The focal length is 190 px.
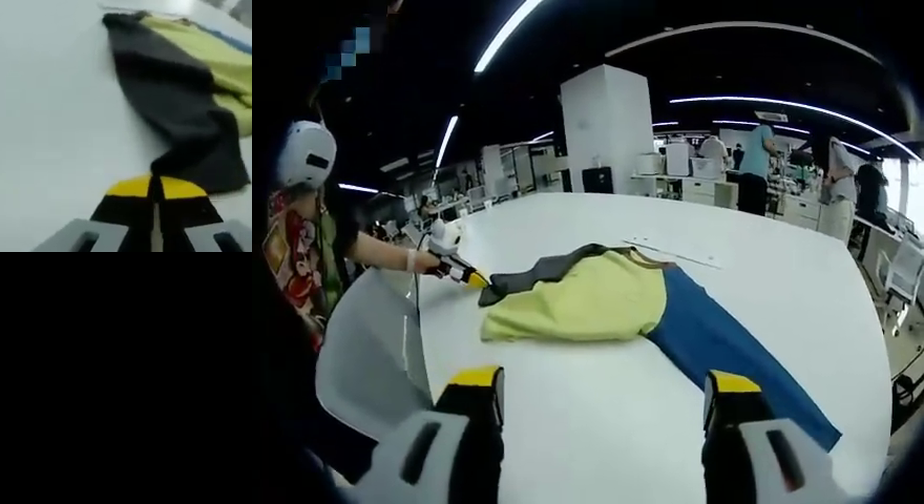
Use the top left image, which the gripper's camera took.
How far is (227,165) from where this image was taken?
13.7 cm

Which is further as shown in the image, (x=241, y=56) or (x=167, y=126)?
(x=241, y=56)

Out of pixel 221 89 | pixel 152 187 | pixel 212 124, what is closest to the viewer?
pixel 152 187

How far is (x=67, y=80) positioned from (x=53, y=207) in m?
0.12

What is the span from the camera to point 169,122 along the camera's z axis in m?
0.15

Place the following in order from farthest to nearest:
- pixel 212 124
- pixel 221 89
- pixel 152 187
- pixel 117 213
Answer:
pixel 221 89, pixel 212 124, pixel 152 187, pixel 117 213

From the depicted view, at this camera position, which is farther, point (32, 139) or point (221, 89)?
point (221, 89)

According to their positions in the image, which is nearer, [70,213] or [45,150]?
[70,213]

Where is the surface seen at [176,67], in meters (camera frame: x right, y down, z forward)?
(0.055, -0.064, 0.193)

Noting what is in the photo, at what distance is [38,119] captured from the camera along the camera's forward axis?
14.3 cm

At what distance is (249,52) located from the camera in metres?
0.37

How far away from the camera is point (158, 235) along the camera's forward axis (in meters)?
0.10

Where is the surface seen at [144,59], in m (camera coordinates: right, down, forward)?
(0.019, -0.071, 0.191)

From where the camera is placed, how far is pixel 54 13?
0.29 m

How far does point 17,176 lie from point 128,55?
159 mm

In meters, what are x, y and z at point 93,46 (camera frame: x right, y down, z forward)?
(-0.046, -0.105, 0.232)

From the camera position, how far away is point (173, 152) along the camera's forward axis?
127 millimetres

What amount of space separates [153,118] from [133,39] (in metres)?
0.12

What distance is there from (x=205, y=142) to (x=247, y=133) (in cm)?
7.8

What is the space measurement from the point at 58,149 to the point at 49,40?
172mm

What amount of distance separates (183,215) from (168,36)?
11.72 inches

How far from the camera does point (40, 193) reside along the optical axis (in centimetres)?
10.7

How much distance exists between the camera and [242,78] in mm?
210
